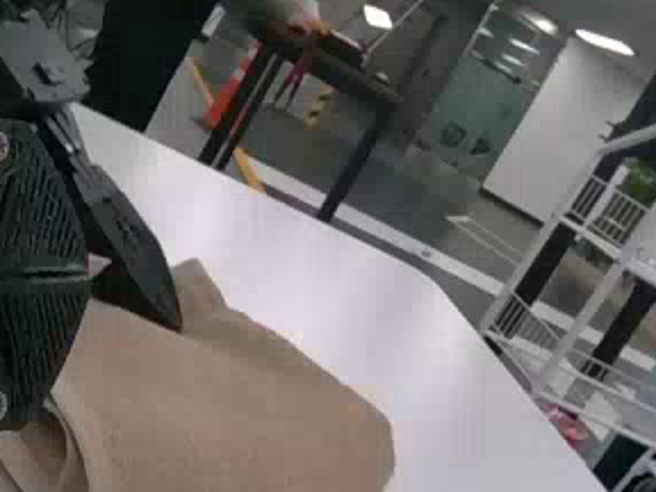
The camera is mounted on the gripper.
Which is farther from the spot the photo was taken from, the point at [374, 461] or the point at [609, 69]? the point at [609, 69]
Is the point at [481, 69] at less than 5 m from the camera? nope
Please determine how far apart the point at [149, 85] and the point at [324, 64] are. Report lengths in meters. ~0.78 m
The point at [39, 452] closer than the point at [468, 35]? yep
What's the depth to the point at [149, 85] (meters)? ~2.56 m
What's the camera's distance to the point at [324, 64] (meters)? ~1.96 m
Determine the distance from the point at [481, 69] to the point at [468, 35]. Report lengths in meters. ~0.27 m
